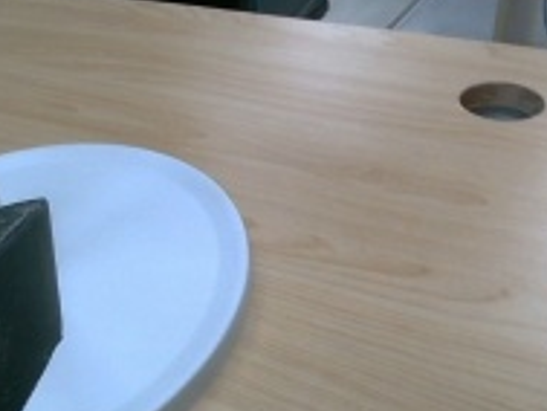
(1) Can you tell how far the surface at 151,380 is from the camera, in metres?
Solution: Approximately 0.219 m
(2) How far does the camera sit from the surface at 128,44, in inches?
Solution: Approximately 19.3 in
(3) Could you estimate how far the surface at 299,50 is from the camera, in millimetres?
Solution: Approximately 461 mm
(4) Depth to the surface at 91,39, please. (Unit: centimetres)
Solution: Approximately 50.8 cm
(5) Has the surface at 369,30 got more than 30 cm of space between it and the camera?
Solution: Yes
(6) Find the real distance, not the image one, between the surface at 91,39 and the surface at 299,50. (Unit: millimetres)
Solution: Approximately 174 mm
